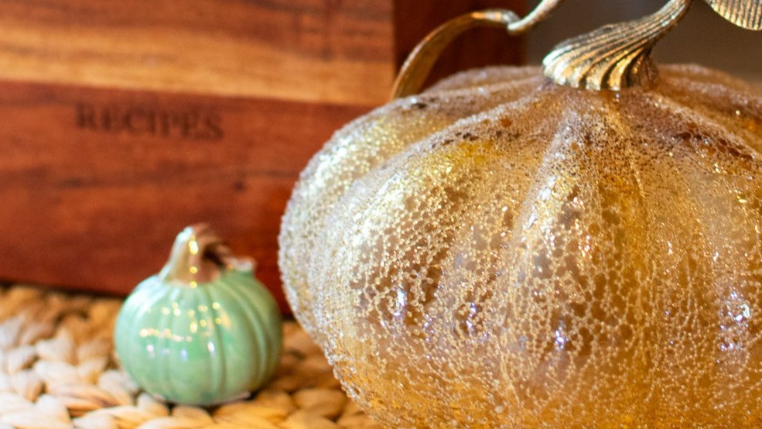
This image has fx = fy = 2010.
I'd like to know which is nearer the camera: the spot at [146, 46] or the large glass pumpkin at pixel [589, 248]. The large glass pumpkin at pixel [589, 248] sits closer.
Estimate the camera's range to the spot at [103, 60]. I'd say 85 cm.
Along the viewing direction, how far away is the gold pumpkin stem at pixel [620, 39]? 71 cm.
